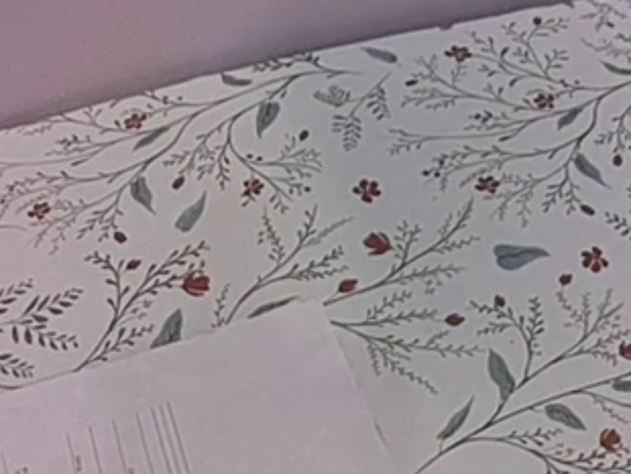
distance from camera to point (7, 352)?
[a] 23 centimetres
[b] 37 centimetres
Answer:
b
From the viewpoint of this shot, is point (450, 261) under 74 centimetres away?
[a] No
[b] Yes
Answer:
b
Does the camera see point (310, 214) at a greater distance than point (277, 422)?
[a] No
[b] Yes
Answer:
b
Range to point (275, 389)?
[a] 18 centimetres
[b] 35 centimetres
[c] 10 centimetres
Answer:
b
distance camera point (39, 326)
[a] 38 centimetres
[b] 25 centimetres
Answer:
a
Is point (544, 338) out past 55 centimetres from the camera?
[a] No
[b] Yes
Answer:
a
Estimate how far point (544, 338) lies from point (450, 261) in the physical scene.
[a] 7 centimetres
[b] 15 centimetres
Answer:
a
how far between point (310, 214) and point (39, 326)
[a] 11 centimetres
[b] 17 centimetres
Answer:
b
